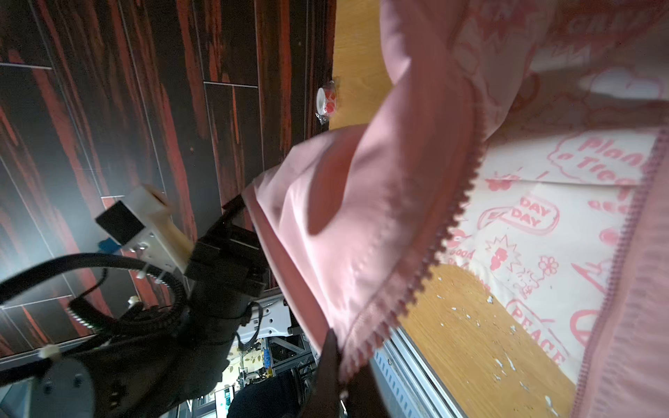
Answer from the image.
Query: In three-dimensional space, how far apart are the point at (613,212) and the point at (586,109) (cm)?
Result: My estimate is 6.4 cm.
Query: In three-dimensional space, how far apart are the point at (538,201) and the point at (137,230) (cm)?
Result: My estimate is 33.4 cm.
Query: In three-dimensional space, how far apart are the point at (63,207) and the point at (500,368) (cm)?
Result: My estimate is 79.3 cm.
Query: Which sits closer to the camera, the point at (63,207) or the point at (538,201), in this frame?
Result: Closer: the point at (538,201)
